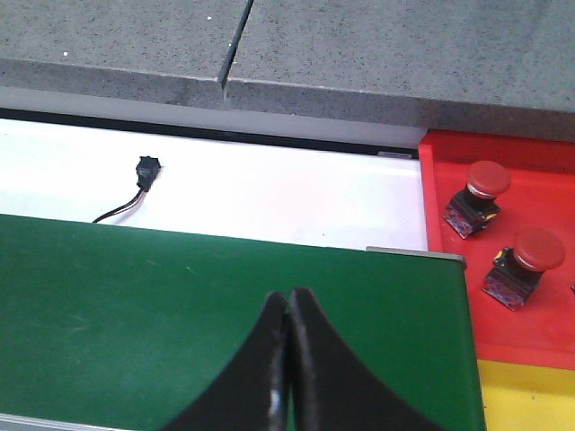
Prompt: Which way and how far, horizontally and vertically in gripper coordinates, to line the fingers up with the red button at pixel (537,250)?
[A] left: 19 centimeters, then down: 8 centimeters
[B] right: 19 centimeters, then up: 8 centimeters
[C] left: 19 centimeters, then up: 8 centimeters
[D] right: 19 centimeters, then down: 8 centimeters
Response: D

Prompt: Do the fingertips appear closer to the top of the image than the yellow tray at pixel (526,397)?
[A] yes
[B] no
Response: A

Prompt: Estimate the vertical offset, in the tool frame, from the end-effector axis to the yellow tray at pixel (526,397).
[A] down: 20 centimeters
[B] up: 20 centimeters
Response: A

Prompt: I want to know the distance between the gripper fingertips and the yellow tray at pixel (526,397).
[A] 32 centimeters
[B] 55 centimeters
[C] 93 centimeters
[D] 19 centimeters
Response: A

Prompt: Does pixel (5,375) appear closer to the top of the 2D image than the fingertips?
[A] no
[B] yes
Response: A

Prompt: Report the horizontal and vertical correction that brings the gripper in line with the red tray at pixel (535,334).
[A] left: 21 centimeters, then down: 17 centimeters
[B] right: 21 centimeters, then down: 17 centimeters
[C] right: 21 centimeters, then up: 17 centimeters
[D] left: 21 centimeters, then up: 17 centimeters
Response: B

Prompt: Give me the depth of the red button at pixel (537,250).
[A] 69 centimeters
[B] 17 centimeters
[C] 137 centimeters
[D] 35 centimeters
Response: D

